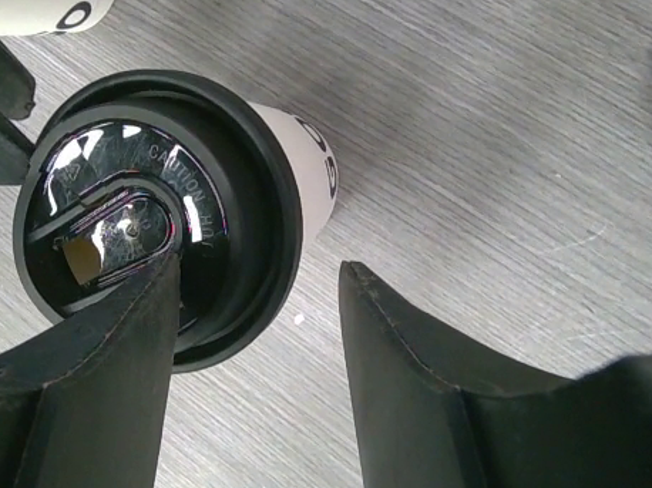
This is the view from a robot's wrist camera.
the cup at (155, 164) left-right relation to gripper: Left.
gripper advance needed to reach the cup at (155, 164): 0.02 metres.
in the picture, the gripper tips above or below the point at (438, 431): Above.
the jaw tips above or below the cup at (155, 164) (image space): Below.
